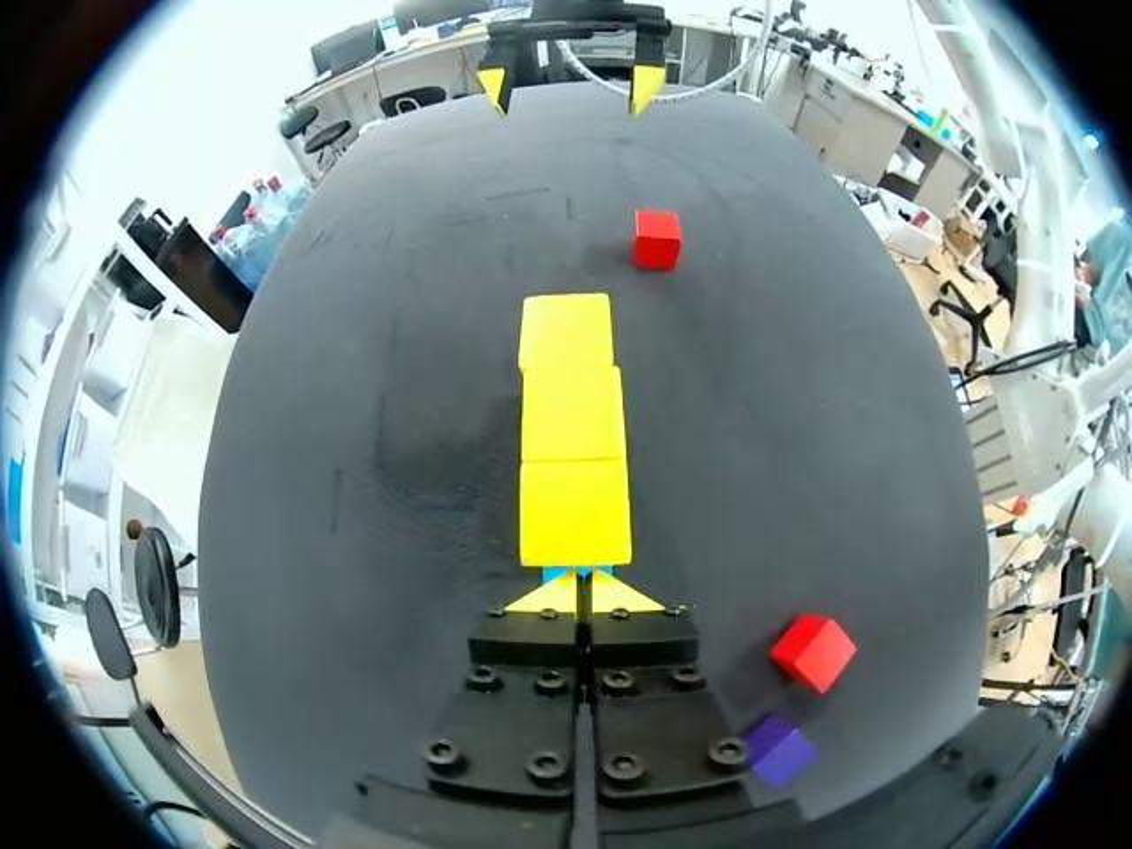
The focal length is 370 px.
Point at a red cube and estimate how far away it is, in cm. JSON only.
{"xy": [816, 650], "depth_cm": 13.1}
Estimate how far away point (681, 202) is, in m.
0.272
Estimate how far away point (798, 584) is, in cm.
17.0
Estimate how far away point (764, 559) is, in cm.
17.6
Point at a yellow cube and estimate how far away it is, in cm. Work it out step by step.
Location: (572, 503)
Edge pixels: (521, 514), (629, 512)
Span in the image = √((629 - 521)² + (514 - 512)²) = 108 px
Real span ≈ 3.0 cm
Depth = focal length · real span / span in the image = 370 · 3.0 / 108 = 10.3 cm
